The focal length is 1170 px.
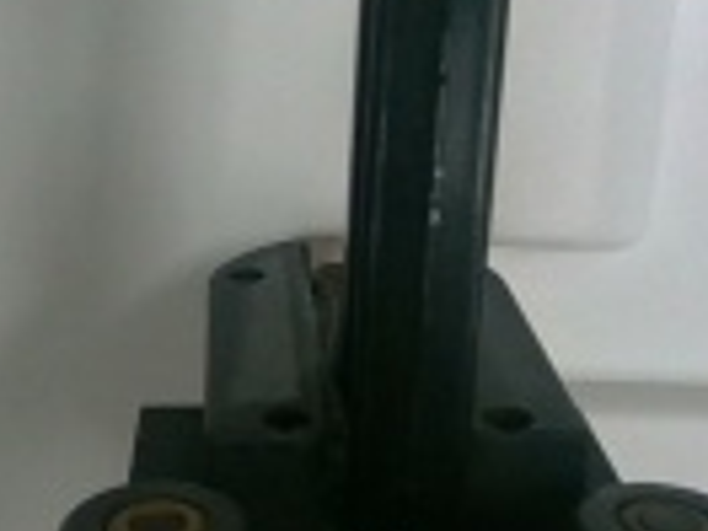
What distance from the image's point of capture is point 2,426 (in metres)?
0.157

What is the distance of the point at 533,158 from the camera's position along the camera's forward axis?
164 millimetres

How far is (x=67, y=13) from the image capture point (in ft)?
0.461

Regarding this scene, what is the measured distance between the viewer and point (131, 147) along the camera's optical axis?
0.484ft

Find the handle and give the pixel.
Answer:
[431, 67]

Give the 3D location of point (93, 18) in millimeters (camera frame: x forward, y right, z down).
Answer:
(141, -32, -30)

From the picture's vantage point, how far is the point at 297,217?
0.507 ft

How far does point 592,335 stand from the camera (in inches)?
6.74

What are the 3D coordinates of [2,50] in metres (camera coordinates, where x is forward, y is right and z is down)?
(0.141, -0.043, -0.026)

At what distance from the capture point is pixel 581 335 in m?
0.171

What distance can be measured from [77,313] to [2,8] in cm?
4.1

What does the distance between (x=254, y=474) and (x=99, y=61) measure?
7.9cm

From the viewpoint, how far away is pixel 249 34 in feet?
0.476
